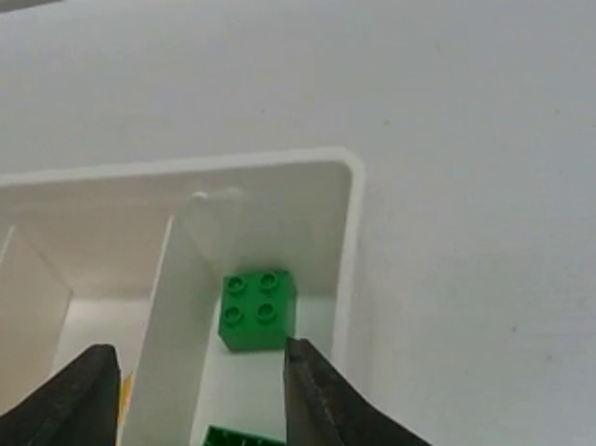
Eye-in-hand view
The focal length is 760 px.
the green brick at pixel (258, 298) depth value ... 13.8 in
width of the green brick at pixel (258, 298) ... 1.4 in
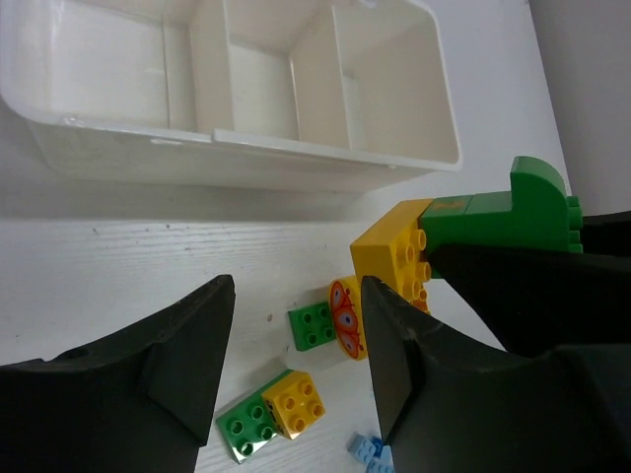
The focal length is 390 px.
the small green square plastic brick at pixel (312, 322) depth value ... 11.6 in
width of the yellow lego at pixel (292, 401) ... 1.3 in
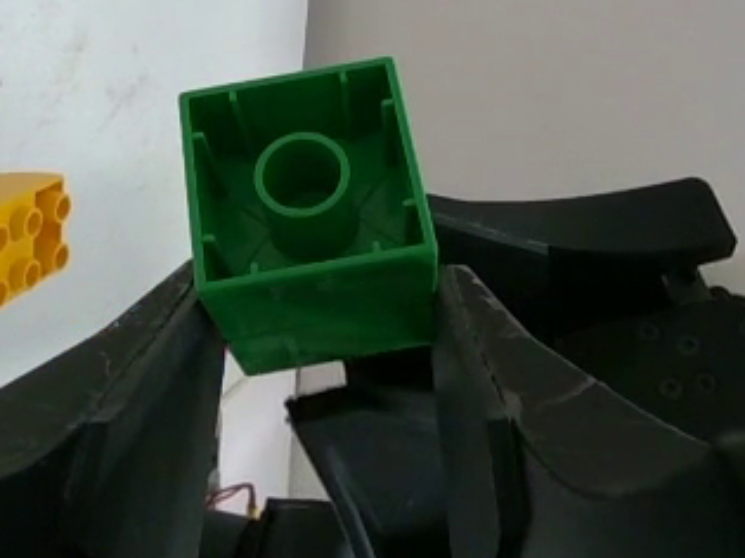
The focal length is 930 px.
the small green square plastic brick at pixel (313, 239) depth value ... 5.4 in
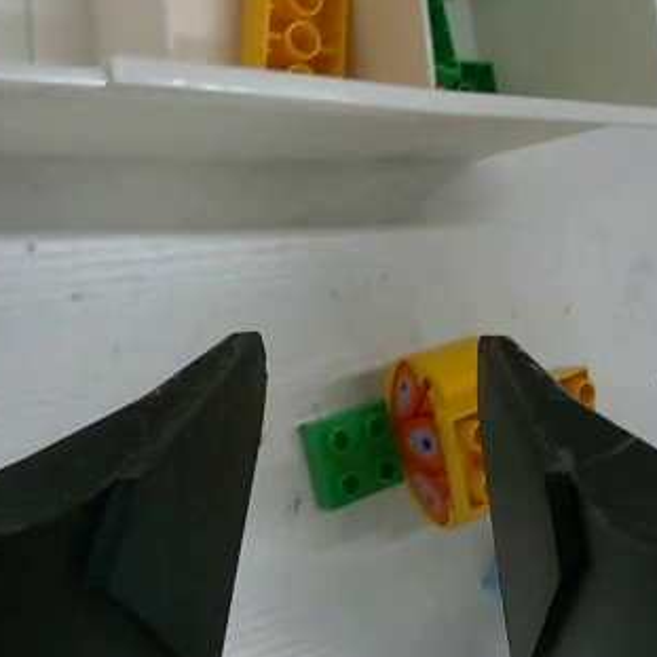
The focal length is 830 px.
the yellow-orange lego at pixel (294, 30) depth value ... 11.3 in
